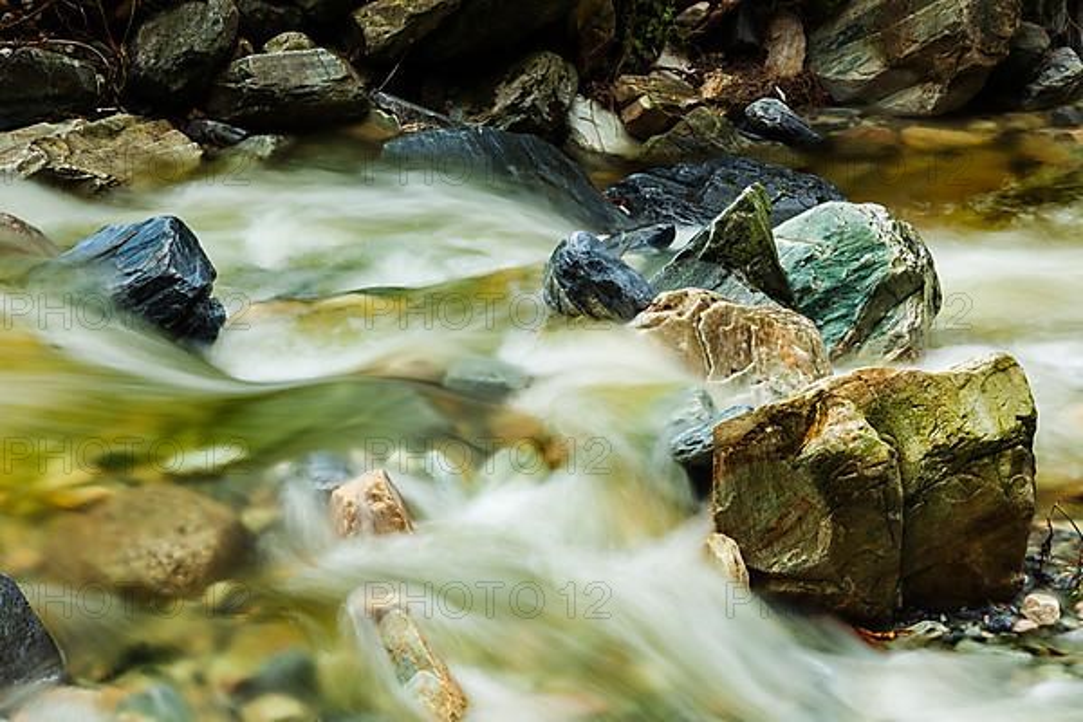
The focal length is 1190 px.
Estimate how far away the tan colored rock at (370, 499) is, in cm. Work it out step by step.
Opposite edges: (330, 512), (410, 512)
Real size ≈ 25.1 cm
Apparent size = 410 - 330 = 80 px
Distance from the camera = focal length * real size / apparent size = 1190 * 25.1 / 80 = 373.4 cm
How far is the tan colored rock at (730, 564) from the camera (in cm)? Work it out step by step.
Opposite edges: (706, 538), (749, 580)
Real size ≈ 19.2 cm
Apparent size = sqrt((749 - 706)^2 + (580 - 538)^2) = 60 px
Distance from the camera = focal length * real size / apparent size = 1190 * 19.2 / 60 = 380.8 cm
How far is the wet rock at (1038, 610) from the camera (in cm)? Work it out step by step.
Opposite edges: (1020, 608), (1061, 608)
Real size ≈ 13.5 cm
Apparent size = 1061 - 1020 = 41 px
Distance from the camera = focal length * real size / apparent size = 1190 * 13.5 / 41 = 391.8 cm
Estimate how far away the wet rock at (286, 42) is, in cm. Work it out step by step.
Opposite edges: (263, 48), (315, 43)
Real size ≈ 38.2 cm
Apparent size = sqrt((315 - 263)^2 + (48 - 43)^2) = 52 px
Distance from the camera = focal length * real size / apparent size = 1190 * 38.2 / 52 = 874.2 cm
